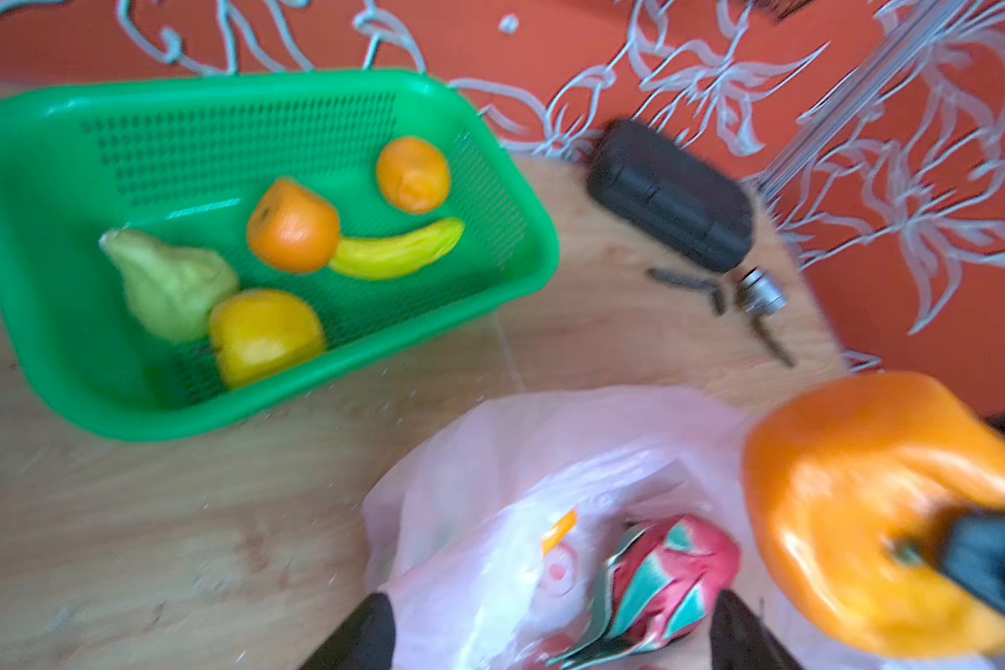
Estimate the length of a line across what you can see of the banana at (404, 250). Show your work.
Actual size ≈ 13.1 cm
Opposite edges: (328, 265), (458, 241)
Apparent size = √((458 - 328)² + (265 - 241)²) = 132 px
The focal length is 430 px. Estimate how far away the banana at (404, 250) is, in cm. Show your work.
Distance from the camera = focal length · actual size / apparent size = 430 · 13.1 / 132 = 42.7 cm
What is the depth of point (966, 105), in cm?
58.9
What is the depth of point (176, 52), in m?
0.430
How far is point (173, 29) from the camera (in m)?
0.413
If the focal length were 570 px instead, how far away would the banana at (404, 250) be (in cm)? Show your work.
Distance from the camera = focal length · actual size / apparent size = 570 · 13.1 / 132 = 56.6 cm
